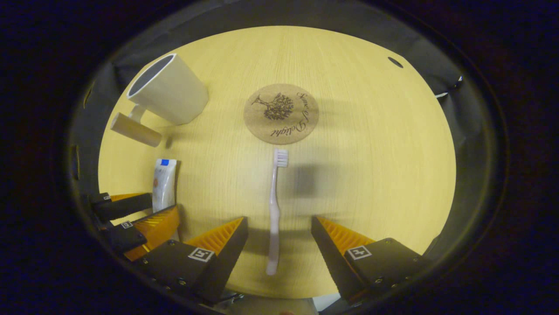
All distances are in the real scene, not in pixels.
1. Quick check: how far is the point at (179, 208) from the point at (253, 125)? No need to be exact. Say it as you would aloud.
seventeen centimetres
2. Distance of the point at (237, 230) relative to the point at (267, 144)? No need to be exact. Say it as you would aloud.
eleven centimetres
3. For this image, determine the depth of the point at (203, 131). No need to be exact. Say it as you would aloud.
sixteen centimetres
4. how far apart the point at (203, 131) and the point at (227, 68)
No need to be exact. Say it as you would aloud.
fourteen centimetres
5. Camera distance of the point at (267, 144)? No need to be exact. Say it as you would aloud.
sixteen centimetres
